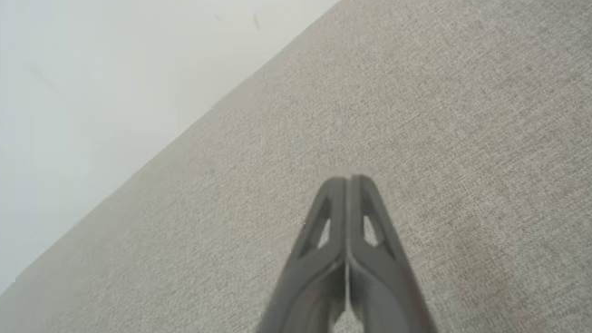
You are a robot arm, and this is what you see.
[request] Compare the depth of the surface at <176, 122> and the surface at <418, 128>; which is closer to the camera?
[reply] the surface at <418, 128>
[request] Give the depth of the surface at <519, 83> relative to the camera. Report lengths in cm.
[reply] 18.6 cm
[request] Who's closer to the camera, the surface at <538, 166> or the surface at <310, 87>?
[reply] the surface at <538, 166>
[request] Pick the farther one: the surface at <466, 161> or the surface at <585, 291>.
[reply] the surface at <466, 161>
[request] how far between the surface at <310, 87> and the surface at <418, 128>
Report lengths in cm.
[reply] 12.7 cm
